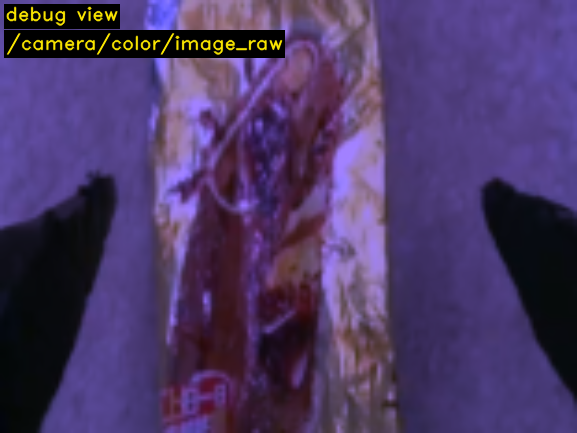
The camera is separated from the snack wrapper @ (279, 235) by one hundred twenty-eight millimetres.
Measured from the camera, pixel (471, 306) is one hundred thirty-nine millimetres away.
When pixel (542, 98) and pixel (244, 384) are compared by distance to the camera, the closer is pixel (244, 384).
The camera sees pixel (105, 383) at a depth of one hundred thirty-eight millimetres.
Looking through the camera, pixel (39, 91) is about one hundred fifty-five millimetres away.
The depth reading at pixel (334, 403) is one hundred twenty-one millimetres.
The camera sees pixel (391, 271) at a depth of one hundred forty-two millimetres.
